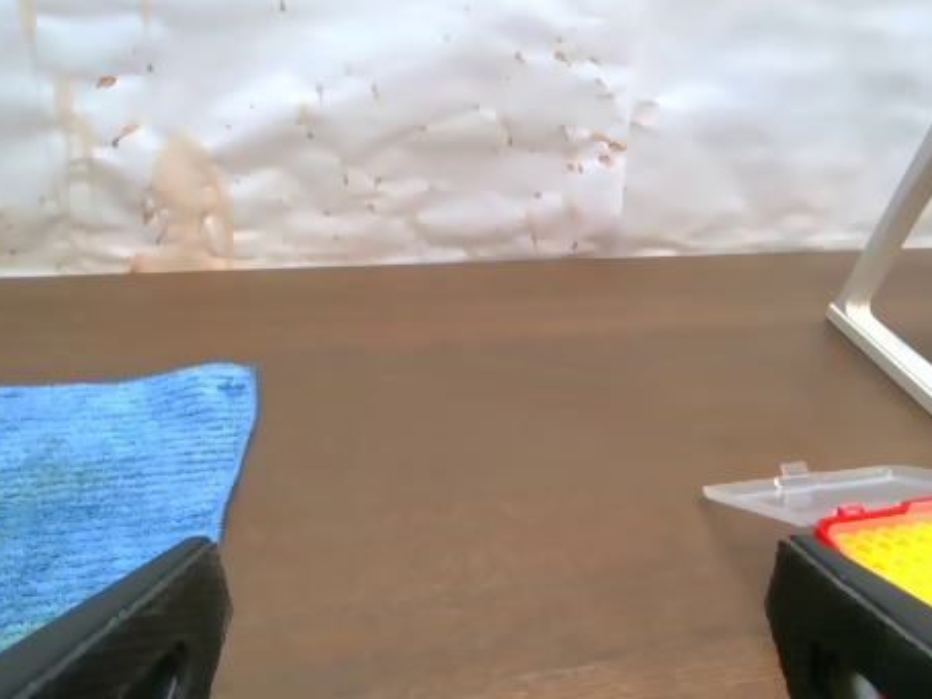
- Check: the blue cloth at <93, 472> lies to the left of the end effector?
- Yes
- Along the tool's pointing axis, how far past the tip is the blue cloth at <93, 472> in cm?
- Close to 20 centimetres.
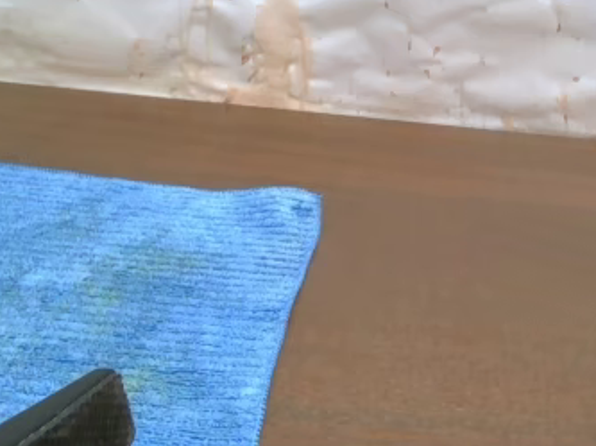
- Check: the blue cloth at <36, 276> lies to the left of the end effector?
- Yes
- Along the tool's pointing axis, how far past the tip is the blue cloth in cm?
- Close to 21 centimetres.
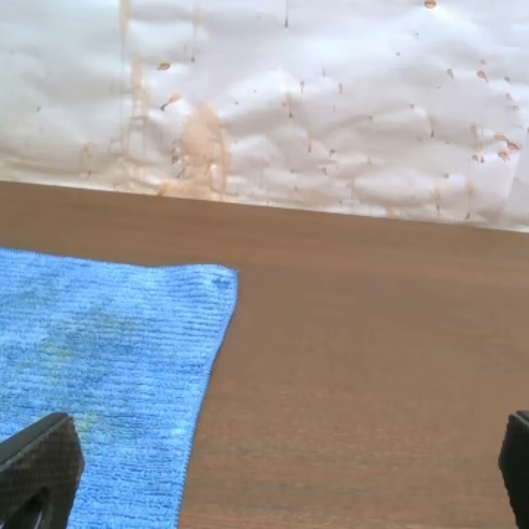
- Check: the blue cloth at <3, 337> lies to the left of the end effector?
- Yes
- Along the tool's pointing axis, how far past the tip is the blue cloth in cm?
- Close to 21 centimetres.
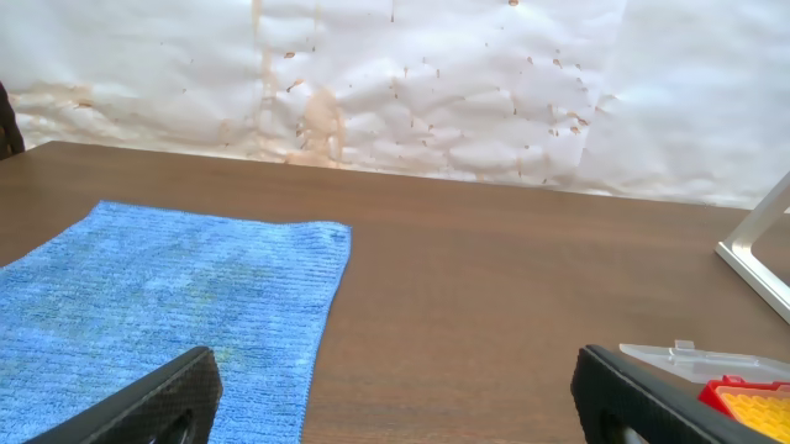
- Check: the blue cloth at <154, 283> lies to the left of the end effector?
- Yes
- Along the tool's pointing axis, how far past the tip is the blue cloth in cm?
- Close to 21 centimetres.
